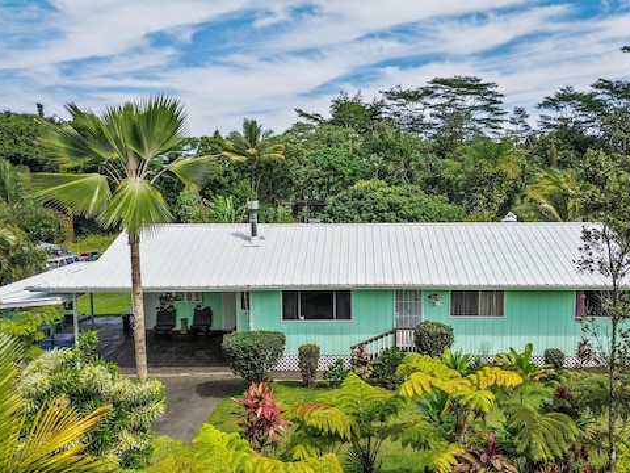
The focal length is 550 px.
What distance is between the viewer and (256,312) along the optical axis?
16.5m

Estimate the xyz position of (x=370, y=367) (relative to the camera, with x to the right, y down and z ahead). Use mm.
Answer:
(1536, 3581, 15051)

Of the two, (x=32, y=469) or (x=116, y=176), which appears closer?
(x=32, y=469)

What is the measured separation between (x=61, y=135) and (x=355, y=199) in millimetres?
21994

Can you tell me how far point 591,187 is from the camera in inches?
351

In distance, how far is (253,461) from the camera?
6.72 m

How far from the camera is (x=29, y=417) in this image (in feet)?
25.5

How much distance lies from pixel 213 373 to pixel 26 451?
40.2 ft

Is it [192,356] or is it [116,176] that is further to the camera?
[192,356]

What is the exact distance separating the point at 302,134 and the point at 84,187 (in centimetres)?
3752

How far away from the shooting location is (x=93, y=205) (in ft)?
39.7

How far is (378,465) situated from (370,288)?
6572 mm

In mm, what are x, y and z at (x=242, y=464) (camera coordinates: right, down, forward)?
(-884, 2782, 6803)

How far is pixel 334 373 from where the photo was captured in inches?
585

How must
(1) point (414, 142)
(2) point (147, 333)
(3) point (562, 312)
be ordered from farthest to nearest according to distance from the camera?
(1) point (414, 142)
(2) point (147, 333)
(3) point (562, 312)

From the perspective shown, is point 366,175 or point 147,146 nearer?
point 147,146

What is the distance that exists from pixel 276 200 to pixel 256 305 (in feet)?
92.0

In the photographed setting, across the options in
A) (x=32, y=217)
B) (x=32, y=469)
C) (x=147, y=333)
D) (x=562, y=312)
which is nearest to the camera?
(x=32, y=469)

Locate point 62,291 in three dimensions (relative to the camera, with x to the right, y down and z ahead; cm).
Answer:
(-732, 158, 1650)

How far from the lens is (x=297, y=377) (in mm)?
15953

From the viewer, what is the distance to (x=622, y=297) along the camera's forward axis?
10026 mm

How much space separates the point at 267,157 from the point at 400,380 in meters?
29.4

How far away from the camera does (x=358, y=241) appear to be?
18.5m
